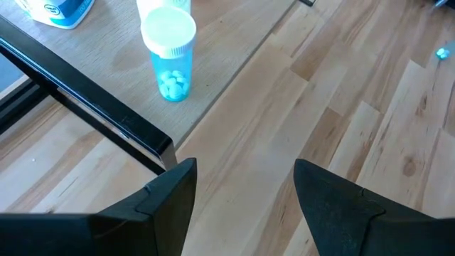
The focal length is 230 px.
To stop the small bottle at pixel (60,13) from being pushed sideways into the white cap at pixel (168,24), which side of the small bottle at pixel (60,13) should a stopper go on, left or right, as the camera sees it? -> right
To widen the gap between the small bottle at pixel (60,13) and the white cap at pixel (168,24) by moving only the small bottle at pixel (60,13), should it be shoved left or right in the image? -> left
